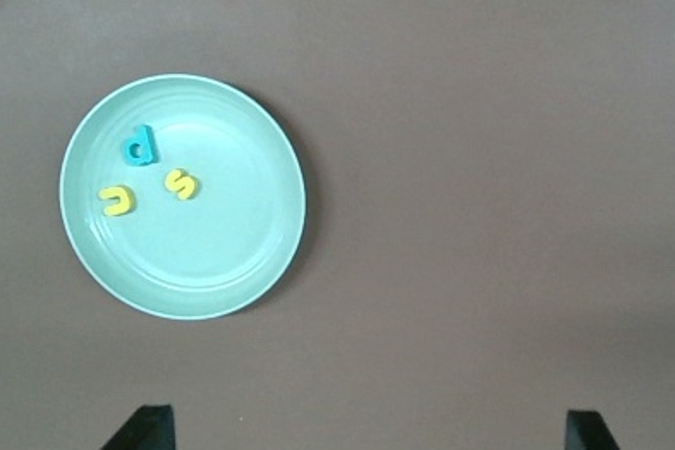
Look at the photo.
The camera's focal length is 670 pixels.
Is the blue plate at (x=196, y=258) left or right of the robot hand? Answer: left
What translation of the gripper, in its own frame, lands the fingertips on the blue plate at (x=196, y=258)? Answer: 6.7 inches left, then 1.9 inches down, then 15.3 inches forward
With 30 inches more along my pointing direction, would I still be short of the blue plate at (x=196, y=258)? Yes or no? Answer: no
